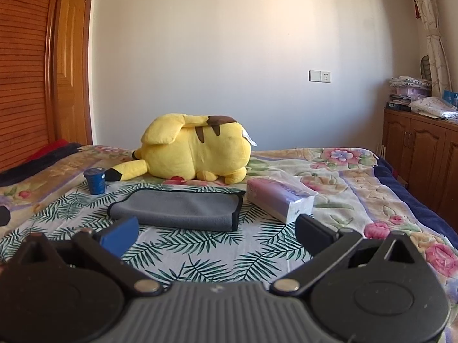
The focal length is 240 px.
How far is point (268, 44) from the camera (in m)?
1.511
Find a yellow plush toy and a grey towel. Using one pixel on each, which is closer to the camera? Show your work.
Yellow plush toy: pixel (203, 147), depth ~ 75.1 cm
Grey towel: pixel (203, 211), depth ~ 50.5 cm
Comparison: 50.5 < 75.1
Closer to the camera: grey towel
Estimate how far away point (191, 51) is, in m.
1.603
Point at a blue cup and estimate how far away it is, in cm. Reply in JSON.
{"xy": [94, 176], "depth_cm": 57.8}
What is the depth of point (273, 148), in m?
1.711
